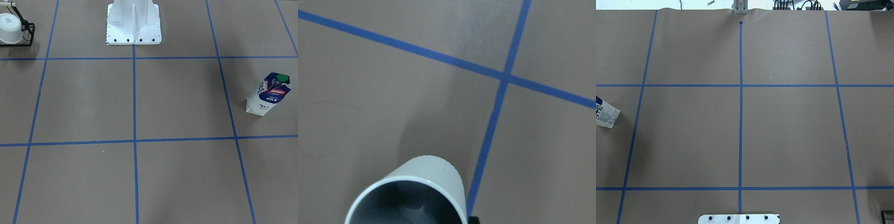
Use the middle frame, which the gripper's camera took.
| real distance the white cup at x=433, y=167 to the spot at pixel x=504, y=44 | 7.1 in. |
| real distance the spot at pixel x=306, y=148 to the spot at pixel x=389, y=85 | 4.9 in. |
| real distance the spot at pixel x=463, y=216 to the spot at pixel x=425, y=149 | 5.0 in. |
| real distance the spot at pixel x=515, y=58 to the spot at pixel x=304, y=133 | 10.7 in. |
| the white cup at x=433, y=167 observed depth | 7.0 in. |
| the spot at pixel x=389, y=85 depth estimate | 10.3 in. |
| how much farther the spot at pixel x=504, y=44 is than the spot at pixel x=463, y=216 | 5.2 in. |
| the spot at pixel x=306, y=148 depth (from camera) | 10.0 in. |
